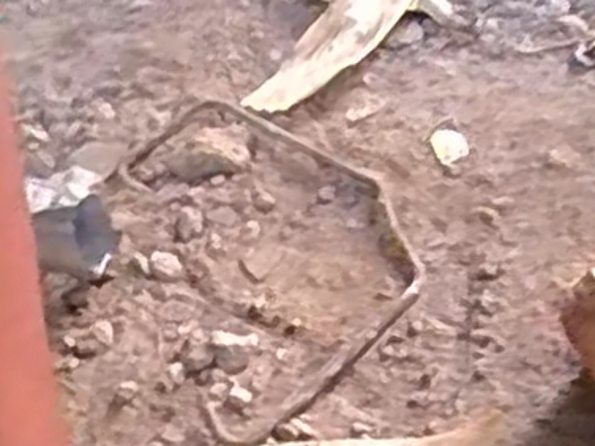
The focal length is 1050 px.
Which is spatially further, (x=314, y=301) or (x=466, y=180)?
(x=466, y=180)

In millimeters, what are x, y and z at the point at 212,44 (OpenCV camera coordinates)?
(-48, -101, 604)

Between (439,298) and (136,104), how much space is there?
0.206 metres

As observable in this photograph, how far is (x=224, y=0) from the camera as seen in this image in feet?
2.092

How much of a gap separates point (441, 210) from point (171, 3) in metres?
0.240

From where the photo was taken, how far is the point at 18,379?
0.280m

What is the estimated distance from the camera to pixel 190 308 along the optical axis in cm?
46.3

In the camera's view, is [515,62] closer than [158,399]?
No

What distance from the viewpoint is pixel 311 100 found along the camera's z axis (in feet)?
1.809

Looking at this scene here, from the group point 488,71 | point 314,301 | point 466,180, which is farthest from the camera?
point 488,71

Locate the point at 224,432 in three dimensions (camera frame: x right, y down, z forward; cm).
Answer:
(-2.8, 8.2, 41.2)

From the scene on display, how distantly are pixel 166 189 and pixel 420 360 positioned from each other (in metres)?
0.161

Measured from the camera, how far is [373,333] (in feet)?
1.459

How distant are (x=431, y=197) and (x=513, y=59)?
118 millimetres

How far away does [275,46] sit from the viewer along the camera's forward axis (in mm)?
603

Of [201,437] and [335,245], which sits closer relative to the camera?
[201,437]

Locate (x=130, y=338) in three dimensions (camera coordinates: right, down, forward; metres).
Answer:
(-0.071, 0.049, 0.452)

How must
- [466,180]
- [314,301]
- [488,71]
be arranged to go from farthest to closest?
1. [488,71]
2. [466,180]
3. [314,301]

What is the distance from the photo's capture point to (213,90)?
22.72 inches

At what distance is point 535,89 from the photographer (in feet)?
1.814

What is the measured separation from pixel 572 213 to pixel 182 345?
190mm

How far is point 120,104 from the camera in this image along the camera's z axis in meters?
0.565

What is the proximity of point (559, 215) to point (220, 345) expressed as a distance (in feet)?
0.560
